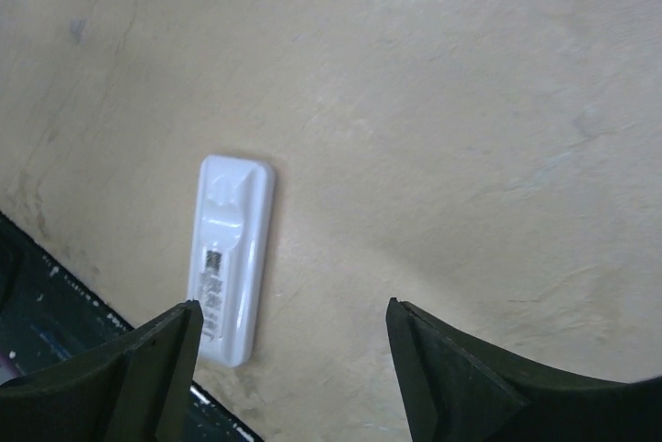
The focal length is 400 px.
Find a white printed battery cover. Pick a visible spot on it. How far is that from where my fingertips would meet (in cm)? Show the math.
Where the fingertips would meet: at (294, 297), depth ≈ 14.8 cm
White printed battery cover: at (236, 180), depth ≈ 23.5 cm
Ahead = object depth − fingertip depth = 23.5 − 14.8 = 8.7 cm
Right of the fingertips ≈ -3.5 cm
Down from the fingertips ≈ -5.4 cm
Distance = √(ahead² + right² + down²) = √(8.7² + (-3.5)² + (-5.4)²) = 10.8 cm
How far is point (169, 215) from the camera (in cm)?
28.4
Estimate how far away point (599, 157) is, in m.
0.180
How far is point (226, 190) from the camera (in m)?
0.238
